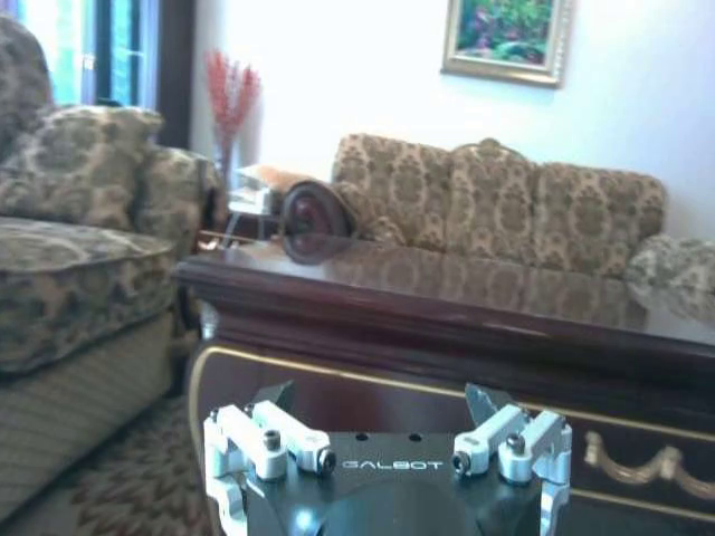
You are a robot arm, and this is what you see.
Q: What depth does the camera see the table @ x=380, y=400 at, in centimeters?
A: The depth is 57.0 centimeters.
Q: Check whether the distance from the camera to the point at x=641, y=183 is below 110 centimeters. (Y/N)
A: N
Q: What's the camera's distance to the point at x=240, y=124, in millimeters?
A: That's 2576 millimeters.
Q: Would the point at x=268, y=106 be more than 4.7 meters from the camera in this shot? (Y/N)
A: N
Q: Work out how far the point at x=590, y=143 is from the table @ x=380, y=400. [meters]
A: My estimate is 2.580 meters.
